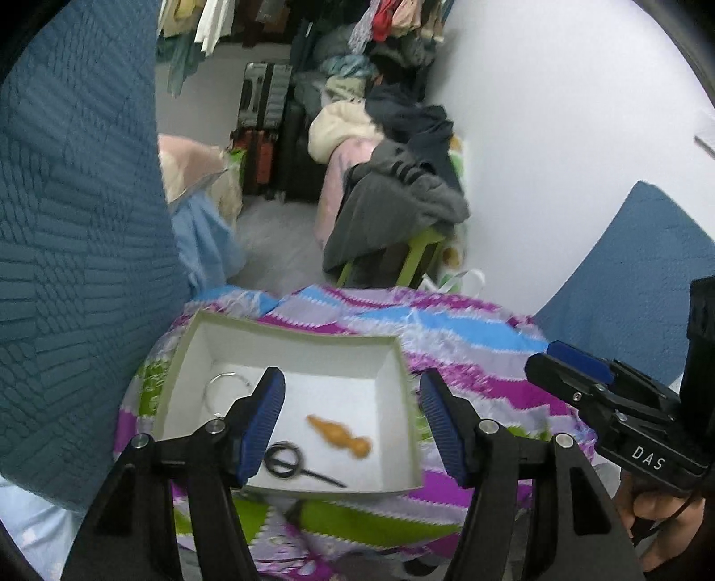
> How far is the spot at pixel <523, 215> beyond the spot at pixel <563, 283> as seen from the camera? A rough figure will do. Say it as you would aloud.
One hundred forty-one millimetres
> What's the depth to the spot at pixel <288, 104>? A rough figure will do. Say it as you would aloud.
One thousand one hundred sixty millimetres
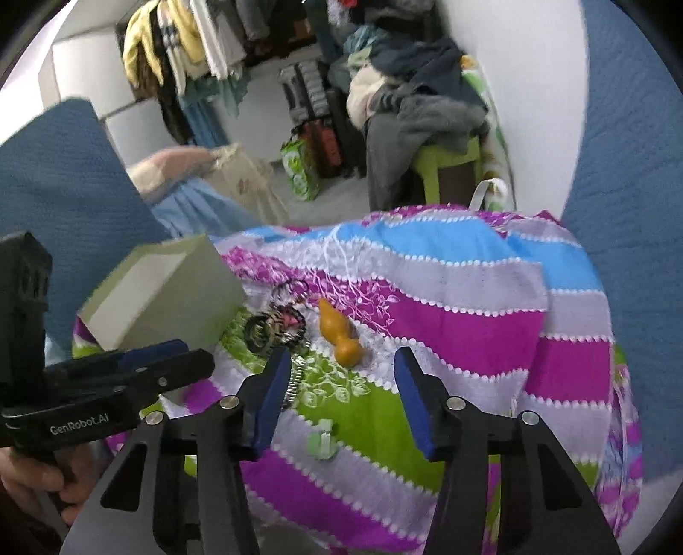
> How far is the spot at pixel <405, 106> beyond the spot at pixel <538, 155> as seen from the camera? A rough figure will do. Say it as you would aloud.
One hundred forty-five millimetres
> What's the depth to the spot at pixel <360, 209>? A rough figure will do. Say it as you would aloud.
One thousand three hundred millimetres
